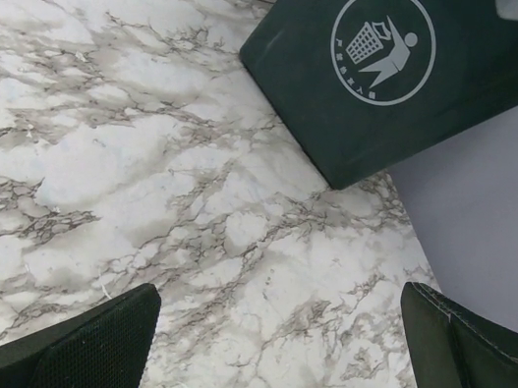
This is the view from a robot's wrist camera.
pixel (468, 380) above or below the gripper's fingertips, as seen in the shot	Below.
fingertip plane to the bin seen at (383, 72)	402 millimetres.
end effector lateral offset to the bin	Right 112 millimetres.
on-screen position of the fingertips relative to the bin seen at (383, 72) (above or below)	Below.
